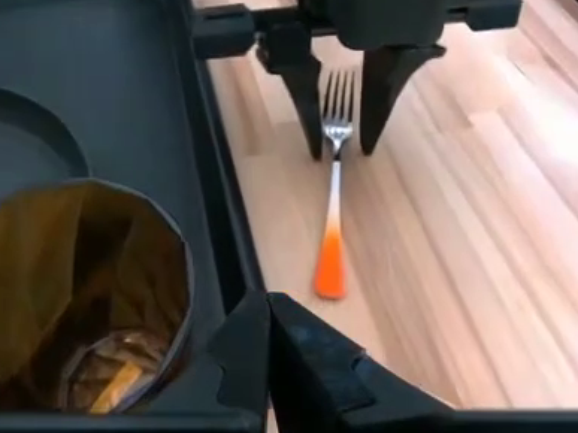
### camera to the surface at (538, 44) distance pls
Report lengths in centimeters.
42.0 centimeters

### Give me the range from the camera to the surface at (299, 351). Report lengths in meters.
0.077 meters

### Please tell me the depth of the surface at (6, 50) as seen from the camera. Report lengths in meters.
0.378 meters

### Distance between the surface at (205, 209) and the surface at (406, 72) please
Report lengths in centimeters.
14.3 centimeters

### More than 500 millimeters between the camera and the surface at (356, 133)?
No

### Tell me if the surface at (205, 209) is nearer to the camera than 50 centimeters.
Yes

